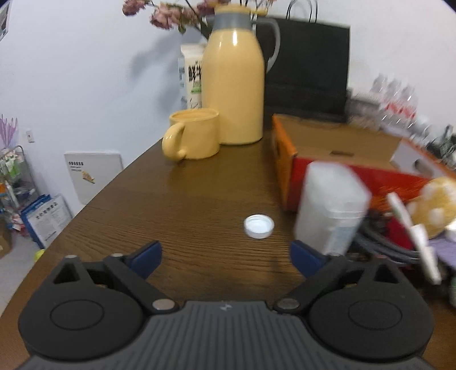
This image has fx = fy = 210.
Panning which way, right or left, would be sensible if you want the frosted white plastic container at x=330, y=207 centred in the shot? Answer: right
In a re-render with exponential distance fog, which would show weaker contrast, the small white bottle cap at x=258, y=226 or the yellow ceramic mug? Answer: the yellow ceramic mug
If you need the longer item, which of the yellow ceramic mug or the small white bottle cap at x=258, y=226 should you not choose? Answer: the small white bottle cap
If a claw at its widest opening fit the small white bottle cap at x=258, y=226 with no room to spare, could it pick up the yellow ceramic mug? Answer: no
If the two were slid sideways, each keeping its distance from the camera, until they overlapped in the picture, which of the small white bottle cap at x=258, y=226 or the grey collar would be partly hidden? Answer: the grey collar
